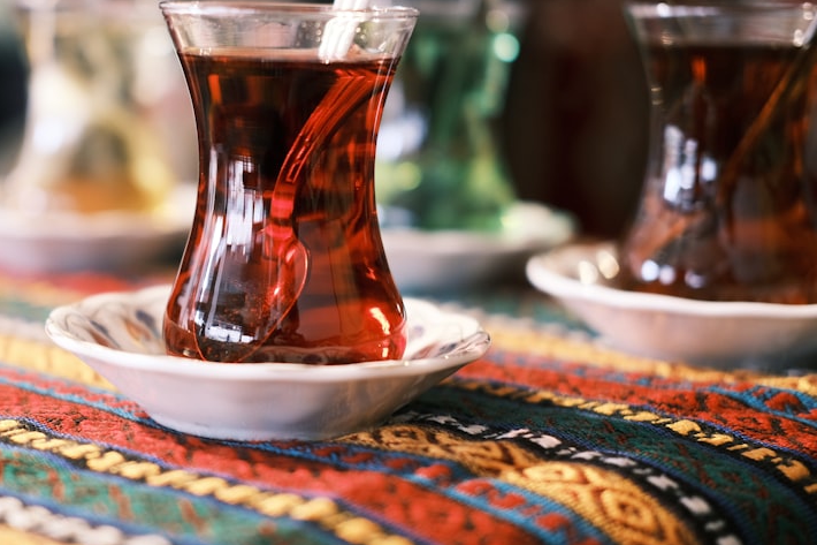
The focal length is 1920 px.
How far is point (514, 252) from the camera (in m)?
0.694
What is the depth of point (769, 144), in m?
0.560
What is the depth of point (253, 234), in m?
0.491
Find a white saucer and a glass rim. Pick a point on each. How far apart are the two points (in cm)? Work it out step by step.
White saucer: at (257, 386), depth ≈ 45.3 cm
Glass rim: at (284, 9), depth ≈ 47.1 cm
Offset in the image plane ≈ 9.1 cm
Depth offset = 47.1 - 45.3 = 1.8 cm
Distance = √(offset in the image plane² + depth offset²) = √(9.1² + 1.8²) = 9.3 cm
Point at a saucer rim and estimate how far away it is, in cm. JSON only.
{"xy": [269, 371], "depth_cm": 44.9}
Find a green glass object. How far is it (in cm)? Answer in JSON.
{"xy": [450, 111], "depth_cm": 70.0}
